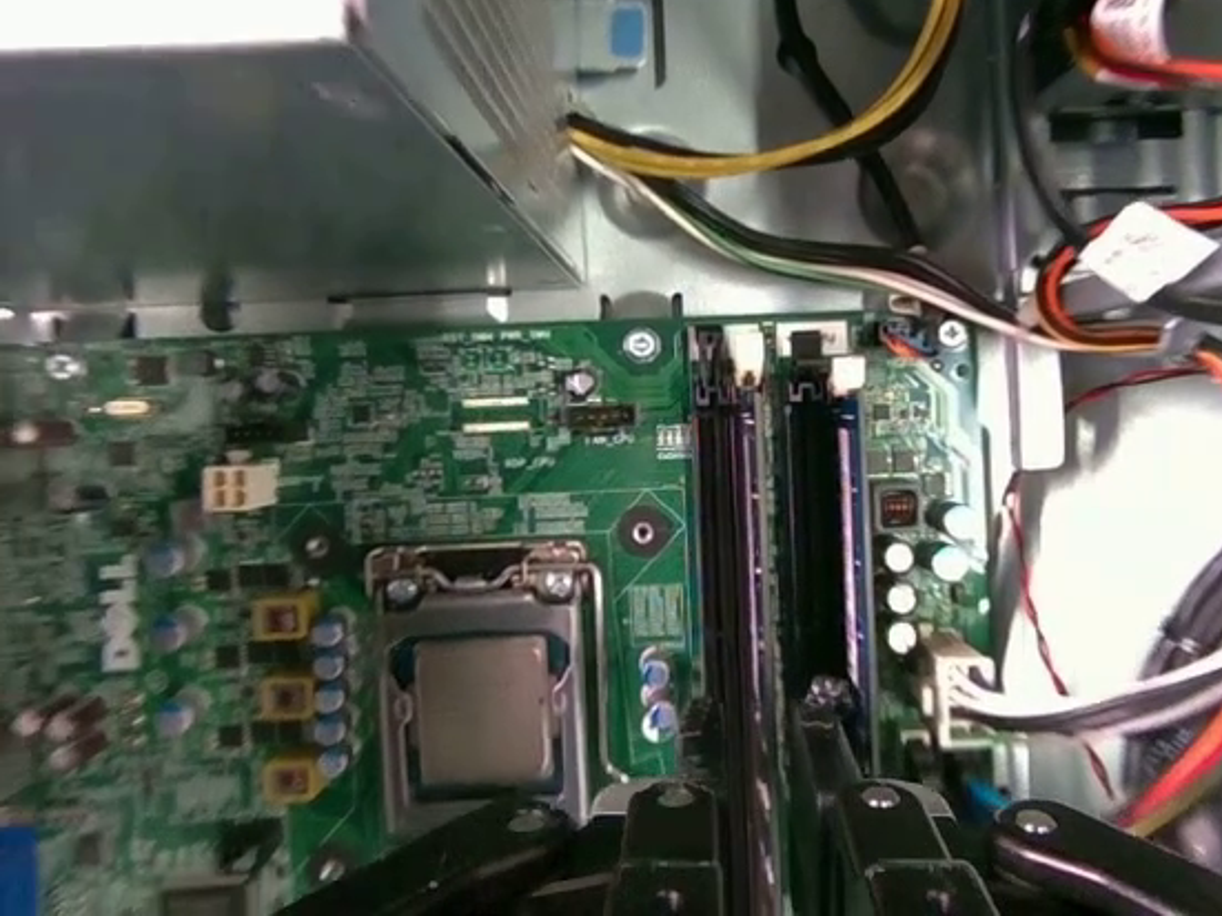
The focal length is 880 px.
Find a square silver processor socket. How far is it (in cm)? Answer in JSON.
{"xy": [477, 706], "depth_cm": 19.7}
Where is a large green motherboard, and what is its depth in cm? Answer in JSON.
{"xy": [508, 451], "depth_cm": 20.4}
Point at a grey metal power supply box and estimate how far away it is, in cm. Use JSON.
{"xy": [242, 143], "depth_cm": 8.6}
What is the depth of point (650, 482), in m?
0.205
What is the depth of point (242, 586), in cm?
20.0
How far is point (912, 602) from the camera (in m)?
0.195
